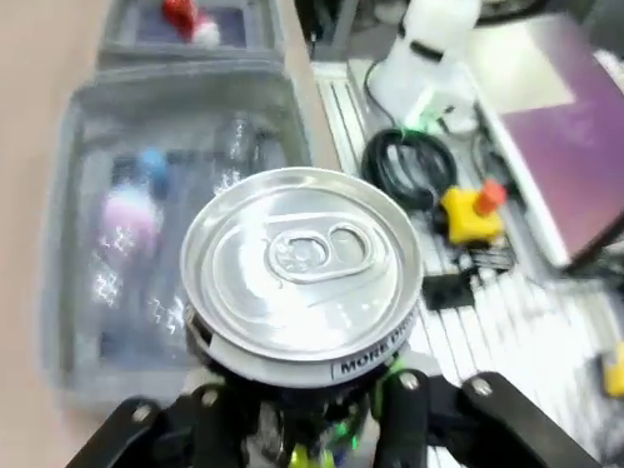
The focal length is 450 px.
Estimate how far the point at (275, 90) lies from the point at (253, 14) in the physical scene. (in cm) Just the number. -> 29
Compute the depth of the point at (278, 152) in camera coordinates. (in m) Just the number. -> 0.47
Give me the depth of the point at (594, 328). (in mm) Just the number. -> 642
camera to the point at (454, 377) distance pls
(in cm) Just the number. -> 56
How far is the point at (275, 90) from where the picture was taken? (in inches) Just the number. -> 17
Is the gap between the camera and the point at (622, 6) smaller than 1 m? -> No.
